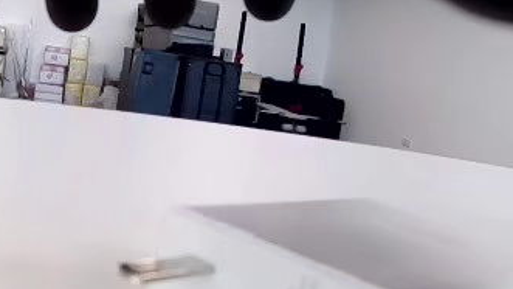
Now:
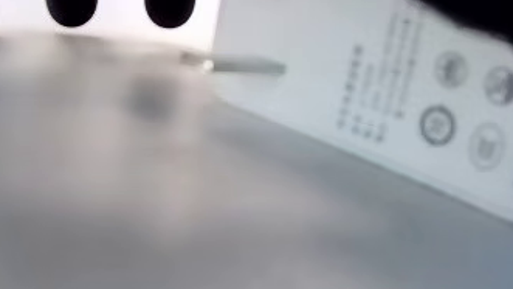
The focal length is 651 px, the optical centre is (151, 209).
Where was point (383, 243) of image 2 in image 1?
out of view
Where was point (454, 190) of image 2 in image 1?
out of view
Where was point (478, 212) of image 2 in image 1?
out of view
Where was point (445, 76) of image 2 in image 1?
out of view
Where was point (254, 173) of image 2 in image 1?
out of view
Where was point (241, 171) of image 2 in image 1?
out of view
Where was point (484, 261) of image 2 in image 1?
out of view
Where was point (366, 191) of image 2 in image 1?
out of view
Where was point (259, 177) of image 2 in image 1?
out of view
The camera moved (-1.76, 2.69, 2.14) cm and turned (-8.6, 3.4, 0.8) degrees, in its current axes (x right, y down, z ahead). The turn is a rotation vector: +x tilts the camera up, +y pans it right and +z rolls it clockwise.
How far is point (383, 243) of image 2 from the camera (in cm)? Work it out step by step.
In image 1: out of view, so can't triangulate
Depth by eye ~ 6.2 cm
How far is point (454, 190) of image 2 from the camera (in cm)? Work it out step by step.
In image 1: out of view, so can't triangulate
Depth by eye ~ 7.8 cm
